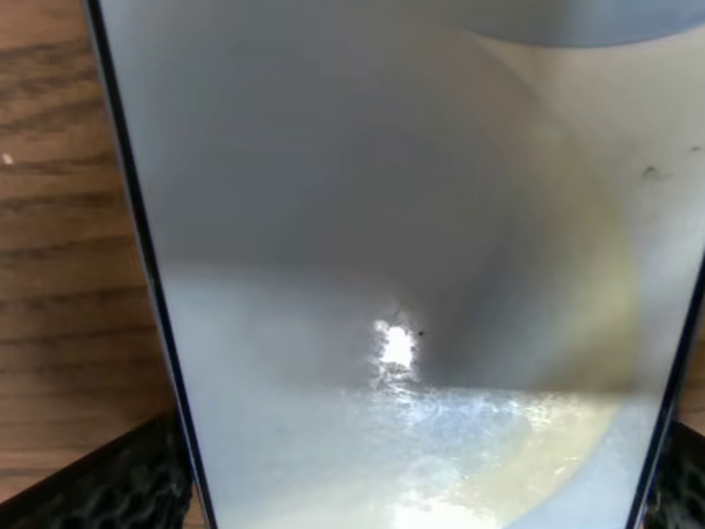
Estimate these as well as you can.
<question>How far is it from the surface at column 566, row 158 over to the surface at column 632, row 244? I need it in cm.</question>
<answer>1.5 centimetres</answer>
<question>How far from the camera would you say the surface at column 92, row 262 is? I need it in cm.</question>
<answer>8.6 centimetres</answer>
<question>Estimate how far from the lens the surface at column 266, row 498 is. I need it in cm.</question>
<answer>9.4 centimetres</answer>
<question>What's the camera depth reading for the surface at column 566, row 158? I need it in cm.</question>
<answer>6.2 centimetres</answer>
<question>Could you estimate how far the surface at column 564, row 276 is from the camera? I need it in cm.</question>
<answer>6.9 centimetres</answer>
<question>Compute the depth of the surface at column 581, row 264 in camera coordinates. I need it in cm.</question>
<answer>6.8 centimetres</answer>
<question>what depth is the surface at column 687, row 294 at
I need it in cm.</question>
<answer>6.8 centimetres</answer>
